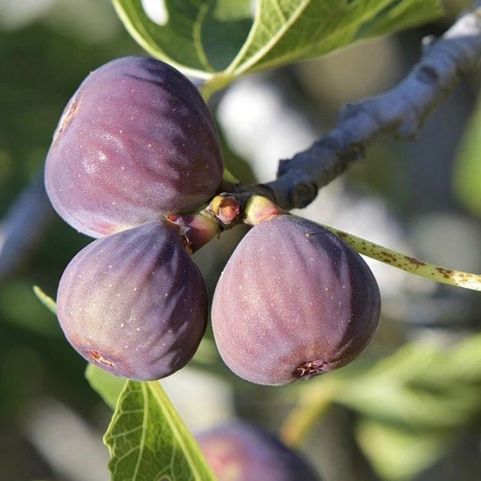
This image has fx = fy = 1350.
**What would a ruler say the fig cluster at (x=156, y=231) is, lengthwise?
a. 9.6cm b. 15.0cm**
a

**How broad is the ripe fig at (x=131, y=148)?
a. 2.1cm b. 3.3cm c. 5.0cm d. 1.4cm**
c

